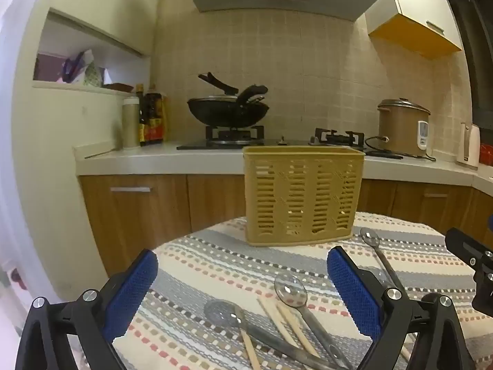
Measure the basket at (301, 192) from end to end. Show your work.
True size ≈ 16.2 cm
Edges: (303, 145), (305, 244)
Apparent size = √((305 − 303)² + (244 − 145)²) = 99 px
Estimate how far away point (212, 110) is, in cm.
67.1
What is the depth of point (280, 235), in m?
0.318
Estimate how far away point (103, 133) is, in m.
0.661
